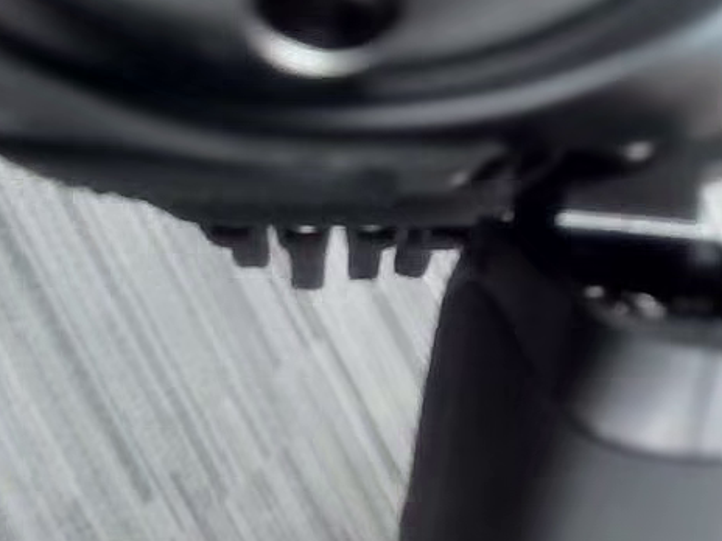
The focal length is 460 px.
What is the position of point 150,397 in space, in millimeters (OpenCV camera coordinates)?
(-252, 153, 538)

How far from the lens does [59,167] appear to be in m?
0.053

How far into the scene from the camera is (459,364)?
5.3 cm

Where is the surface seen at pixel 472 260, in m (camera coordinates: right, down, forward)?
(0.013, -0.001, 0.057)

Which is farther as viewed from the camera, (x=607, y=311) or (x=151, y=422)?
(x=151, y=422)

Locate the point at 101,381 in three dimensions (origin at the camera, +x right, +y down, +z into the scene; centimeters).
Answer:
(-29.7, 12.9, 51.4)

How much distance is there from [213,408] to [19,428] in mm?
203

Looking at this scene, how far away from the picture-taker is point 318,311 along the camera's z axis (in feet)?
2.243

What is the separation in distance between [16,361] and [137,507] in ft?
0.687

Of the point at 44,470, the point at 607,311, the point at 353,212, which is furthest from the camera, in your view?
the point at 44,470

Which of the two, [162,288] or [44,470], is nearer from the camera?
[44,470]

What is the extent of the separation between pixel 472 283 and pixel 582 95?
22mm

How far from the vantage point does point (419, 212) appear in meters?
0.071

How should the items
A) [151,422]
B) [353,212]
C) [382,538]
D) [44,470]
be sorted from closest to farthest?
1. [353,212]
2. [44,470]
3. [151,422]
4. [382,538]

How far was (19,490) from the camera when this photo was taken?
45.4 centimetres

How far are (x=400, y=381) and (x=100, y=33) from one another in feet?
2.416

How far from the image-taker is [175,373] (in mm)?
558

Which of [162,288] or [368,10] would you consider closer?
[368,10]

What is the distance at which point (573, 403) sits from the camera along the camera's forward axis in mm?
40

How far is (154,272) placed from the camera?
1.845 feet

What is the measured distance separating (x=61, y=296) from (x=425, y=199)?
56.0 cm

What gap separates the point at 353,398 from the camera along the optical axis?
0.690 metres
